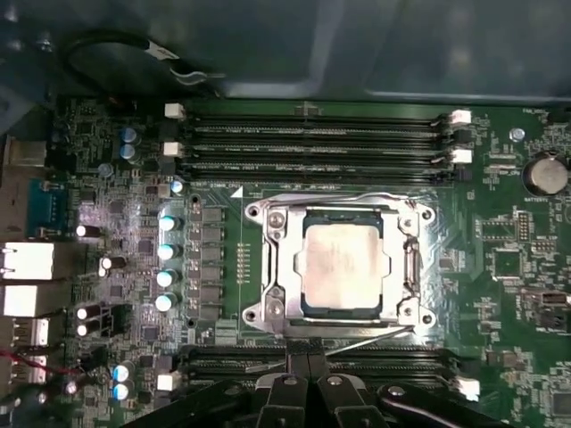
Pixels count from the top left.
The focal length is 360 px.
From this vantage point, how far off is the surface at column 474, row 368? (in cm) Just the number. 17.0
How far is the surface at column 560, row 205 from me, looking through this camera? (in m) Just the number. 0.195
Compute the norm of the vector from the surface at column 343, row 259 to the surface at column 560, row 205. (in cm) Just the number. 12.7
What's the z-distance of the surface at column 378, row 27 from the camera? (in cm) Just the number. 13.4
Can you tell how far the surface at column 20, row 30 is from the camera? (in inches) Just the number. 5.2
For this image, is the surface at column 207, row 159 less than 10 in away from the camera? Yes
